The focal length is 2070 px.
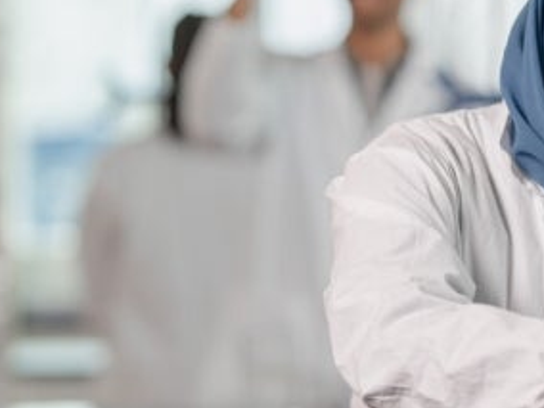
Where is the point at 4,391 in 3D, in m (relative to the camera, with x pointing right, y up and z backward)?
(-0.71, -0.50, -5.54)

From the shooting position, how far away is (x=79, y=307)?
22.3 feet

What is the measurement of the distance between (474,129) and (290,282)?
8.37 feet

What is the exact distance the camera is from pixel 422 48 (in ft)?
14.0

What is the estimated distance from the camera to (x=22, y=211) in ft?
22.7

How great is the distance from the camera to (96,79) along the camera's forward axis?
6866 mm

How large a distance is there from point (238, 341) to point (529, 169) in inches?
92.9

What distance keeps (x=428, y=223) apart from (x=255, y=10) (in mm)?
2740

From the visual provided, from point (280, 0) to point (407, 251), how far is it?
5178 mm

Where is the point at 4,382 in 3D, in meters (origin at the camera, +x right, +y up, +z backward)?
(-0.71, -0.47, -5.54)

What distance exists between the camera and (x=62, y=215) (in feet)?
22.7

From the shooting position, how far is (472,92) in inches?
155

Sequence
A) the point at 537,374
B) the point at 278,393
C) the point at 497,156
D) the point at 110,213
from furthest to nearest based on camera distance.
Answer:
the point at 110,213, the point at 278,393, the point at 497,156, the point at 537,374

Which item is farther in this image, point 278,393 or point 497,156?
point 278,393

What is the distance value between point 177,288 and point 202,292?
2.9 inches

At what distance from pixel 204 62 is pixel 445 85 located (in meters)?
0.78

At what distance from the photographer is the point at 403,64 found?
4.19m

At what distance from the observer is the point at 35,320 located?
689 centimetres

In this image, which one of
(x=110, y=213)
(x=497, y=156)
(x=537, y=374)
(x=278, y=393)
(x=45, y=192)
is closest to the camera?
(x=537, y=374)

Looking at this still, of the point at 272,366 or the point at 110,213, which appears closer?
the point at 272,366

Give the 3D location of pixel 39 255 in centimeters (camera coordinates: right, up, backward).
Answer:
(-77, -17, -693)

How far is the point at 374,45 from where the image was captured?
163 inches

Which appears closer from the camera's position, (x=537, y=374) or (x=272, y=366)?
(x=537, y=374)
